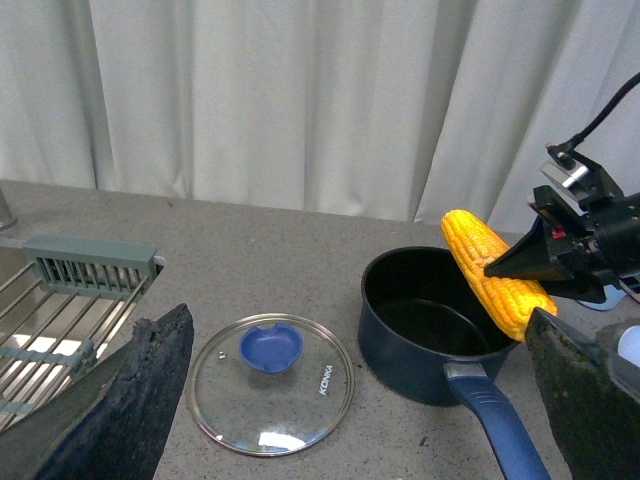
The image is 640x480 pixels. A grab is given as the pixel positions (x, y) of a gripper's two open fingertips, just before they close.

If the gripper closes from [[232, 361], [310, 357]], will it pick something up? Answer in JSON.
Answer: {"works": true}

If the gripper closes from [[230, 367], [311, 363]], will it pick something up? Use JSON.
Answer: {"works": true}

